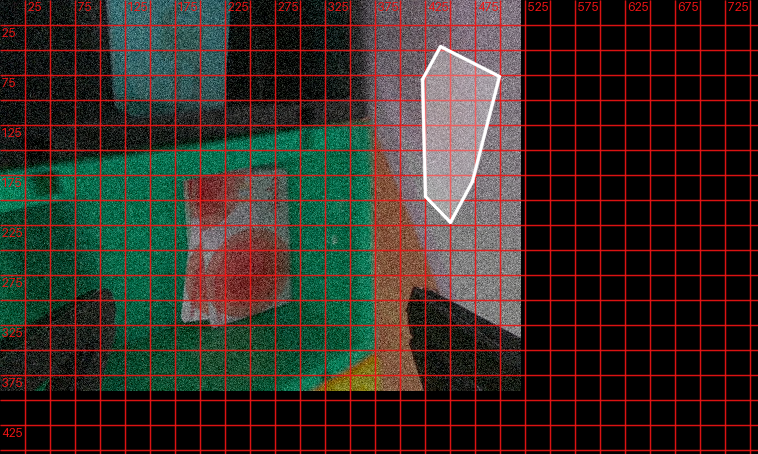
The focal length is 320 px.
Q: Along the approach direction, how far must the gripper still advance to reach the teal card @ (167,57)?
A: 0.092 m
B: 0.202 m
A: A: 0.092 m
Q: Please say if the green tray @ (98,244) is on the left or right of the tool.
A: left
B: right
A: A: left
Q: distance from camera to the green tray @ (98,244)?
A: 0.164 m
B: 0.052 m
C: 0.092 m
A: A: 0.164 m
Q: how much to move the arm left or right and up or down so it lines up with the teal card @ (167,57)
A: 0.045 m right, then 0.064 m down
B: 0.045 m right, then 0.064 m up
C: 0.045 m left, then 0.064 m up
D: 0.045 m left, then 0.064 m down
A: C: 0.045 m left, then 0.064 m up
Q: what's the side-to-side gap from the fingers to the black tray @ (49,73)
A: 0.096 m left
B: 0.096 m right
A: A: 0.096 m left
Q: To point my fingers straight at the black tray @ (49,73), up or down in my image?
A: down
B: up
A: B: up
